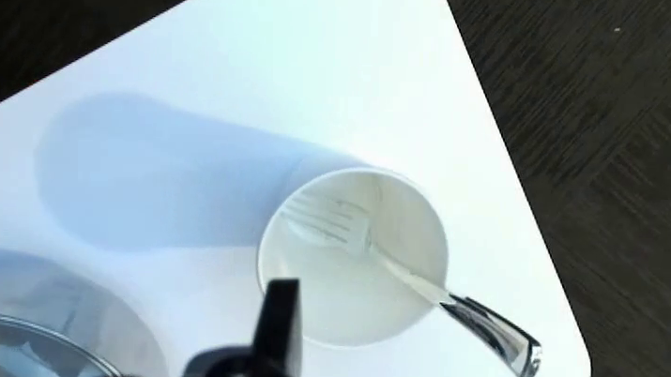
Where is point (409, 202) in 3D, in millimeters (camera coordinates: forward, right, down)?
(416, 45, 9)

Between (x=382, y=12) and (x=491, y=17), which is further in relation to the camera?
(x=491, y=17)

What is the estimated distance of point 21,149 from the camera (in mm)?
395

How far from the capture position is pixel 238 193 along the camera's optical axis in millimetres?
416

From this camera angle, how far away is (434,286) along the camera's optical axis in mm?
424

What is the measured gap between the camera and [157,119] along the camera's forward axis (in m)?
0.401

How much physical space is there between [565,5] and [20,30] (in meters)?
0.864

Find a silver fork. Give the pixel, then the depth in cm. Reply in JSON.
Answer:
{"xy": [488, 338], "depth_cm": 45.3}

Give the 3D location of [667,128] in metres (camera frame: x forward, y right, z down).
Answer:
(1.261, 0.612, -0.109)

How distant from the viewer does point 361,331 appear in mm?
439

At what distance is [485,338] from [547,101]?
2.776ft

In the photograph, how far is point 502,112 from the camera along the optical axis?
1202 millimetres

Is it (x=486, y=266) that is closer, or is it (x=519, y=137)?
(x=486, y=266)

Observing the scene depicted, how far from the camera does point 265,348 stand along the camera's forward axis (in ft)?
0.407

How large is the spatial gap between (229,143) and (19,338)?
15.4 centimetres

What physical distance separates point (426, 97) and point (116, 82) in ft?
0.589

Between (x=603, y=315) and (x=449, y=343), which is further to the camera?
(x=603, y=315)

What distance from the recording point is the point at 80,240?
41.0cm
